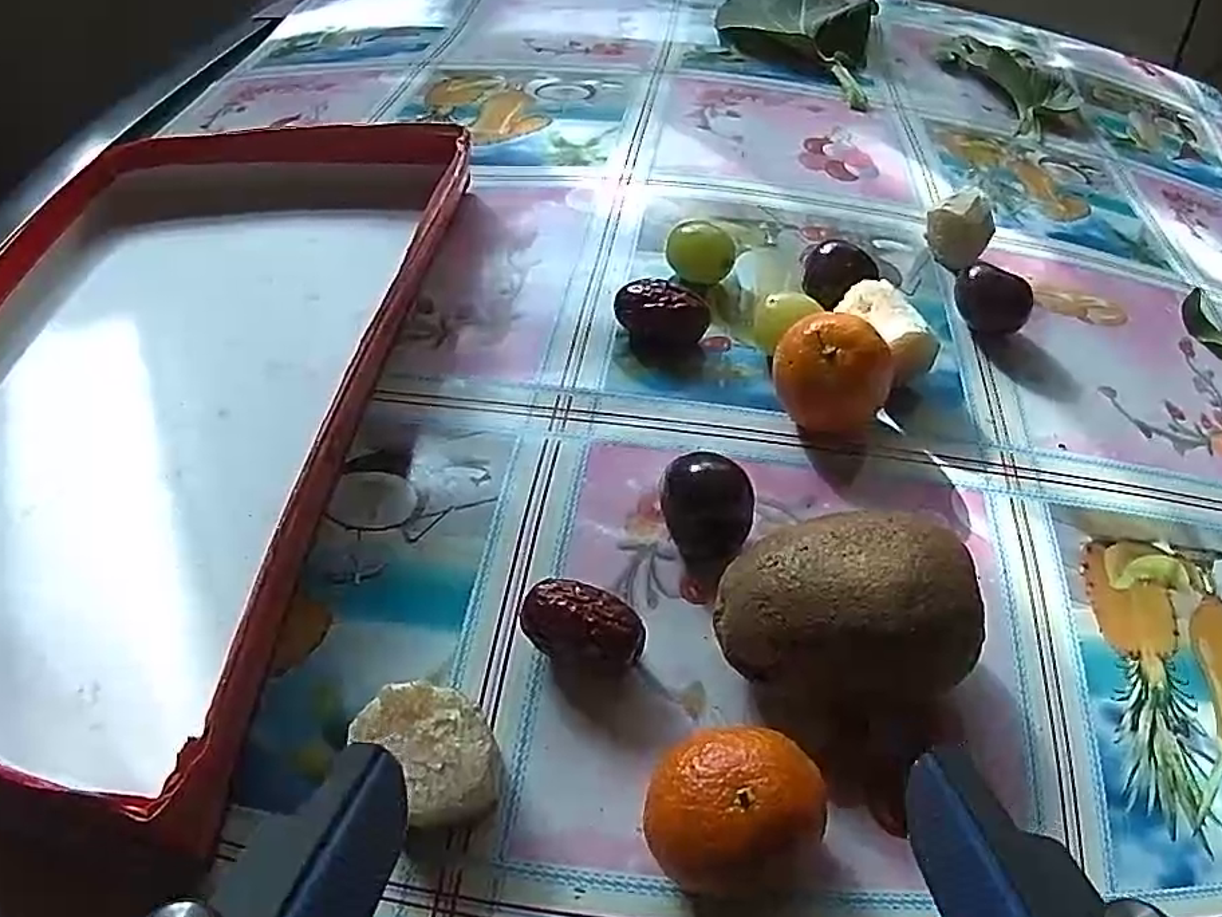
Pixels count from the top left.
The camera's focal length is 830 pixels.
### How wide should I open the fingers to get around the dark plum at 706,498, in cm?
It's about 2.3 centimetres across.

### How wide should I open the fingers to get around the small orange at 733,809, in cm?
It's about 3.6 centimetres across.

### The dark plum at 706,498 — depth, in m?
It's roughly 0.207 metres from the lens.

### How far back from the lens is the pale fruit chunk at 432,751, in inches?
6.4 inches, roughly.

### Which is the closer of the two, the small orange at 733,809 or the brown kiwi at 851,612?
It looks like the small orange is nearer.

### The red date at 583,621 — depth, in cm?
Looks like 18.5 centimetres.

